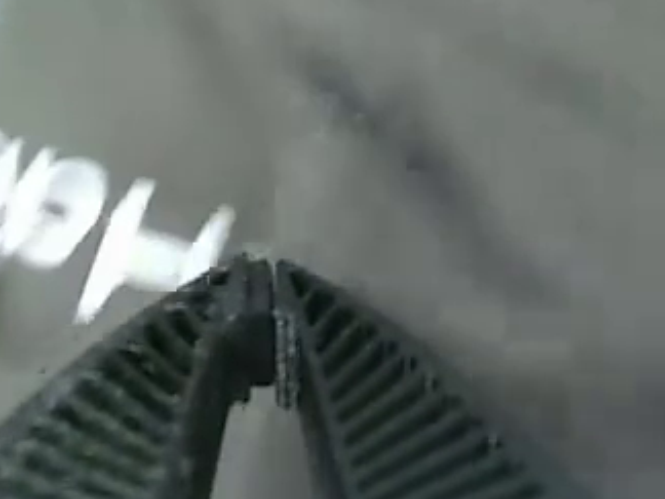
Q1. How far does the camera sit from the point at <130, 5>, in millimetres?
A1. 182

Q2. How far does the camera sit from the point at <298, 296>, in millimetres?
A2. 131

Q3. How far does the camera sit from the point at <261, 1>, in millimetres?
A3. 182

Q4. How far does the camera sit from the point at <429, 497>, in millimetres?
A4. 92

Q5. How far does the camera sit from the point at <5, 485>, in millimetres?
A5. 92

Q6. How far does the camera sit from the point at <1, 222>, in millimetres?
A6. 190

